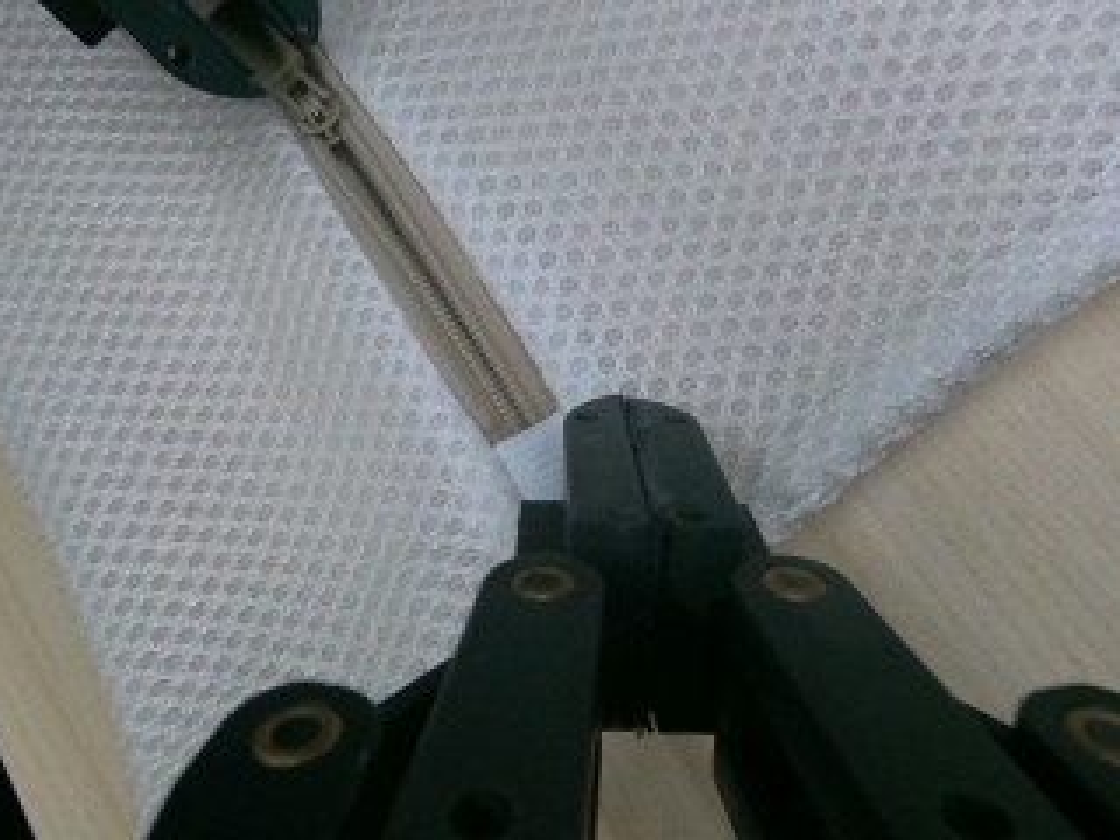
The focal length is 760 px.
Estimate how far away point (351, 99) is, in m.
0.130
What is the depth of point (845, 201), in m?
0.112
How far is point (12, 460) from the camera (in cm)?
13.5
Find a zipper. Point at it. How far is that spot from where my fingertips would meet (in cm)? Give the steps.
Where the fingertips would meet: pixel (619, 464), depth: about 11.2 cm
Zipper: pixel (421, 267), depth: about 12.3 cm
Ahead = object depth - fingertip depth = 12.3 - 11.2 = 1.1 cm
Right of the fingertips: about -3.1 cm
Down from the fingertips: about -3.1 cm
Distance = sqrt(ahead^2 + right^2 + down^2) = sqrt(1.1^2 + (-3.1)^2 + (-3.1)^2) = 4.5 cm
